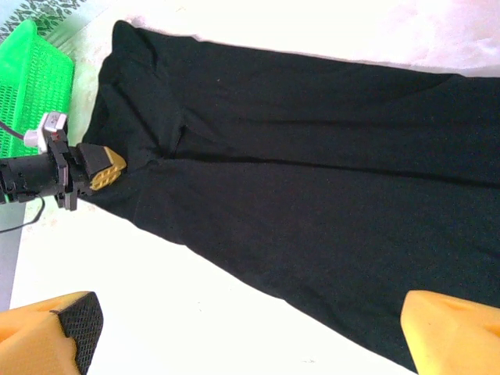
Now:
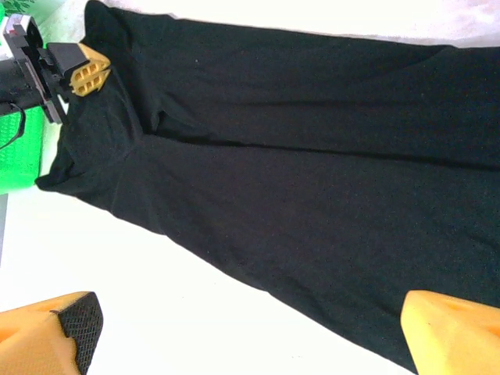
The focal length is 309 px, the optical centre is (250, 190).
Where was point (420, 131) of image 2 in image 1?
[430, 151]
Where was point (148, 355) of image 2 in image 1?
[164, 360]
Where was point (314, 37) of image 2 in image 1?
[331, 63]
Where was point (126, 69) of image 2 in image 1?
[149, 87]
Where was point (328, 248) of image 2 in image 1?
[343, 258]
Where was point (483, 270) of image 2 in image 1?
[490, 281]
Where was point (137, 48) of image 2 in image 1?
[161, 67]
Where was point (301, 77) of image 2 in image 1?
[319, 99]
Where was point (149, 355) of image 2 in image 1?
[164, 360]
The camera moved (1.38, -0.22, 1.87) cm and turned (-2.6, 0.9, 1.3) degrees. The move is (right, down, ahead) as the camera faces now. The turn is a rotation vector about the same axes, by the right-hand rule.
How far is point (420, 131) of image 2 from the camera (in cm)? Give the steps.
In image 1: (430, 151)
Lens distortion: small
With the camera's turn undone = (430, 151) rotated by (2.6, -0.9, -1.3) degrees = (424, 133)
Parallax in x = 424 − 420 = 4 px, too small to triangulate
Depth by eye ≈ 22.0 cm
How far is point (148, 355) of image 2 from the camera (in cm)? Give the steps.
In image 1: (164, 360)
Lens distortion: small
With the camera's turn undone = (164, 360) rotated by (2.6, -0.9, -1.3) degrees = (164, 345)
Parallax in x = 164 − 148 = 16 px
Pixels from centre = 164 − 250 = -86 px
Depth = (focal length × move right − pixels from centre × move ahead) / parallax = (309 × 1.38 − (-86) × 1.87) / 16 = (426.42 − (-160.82)) / 16 = 587.24 / 16 = 36.7 cm
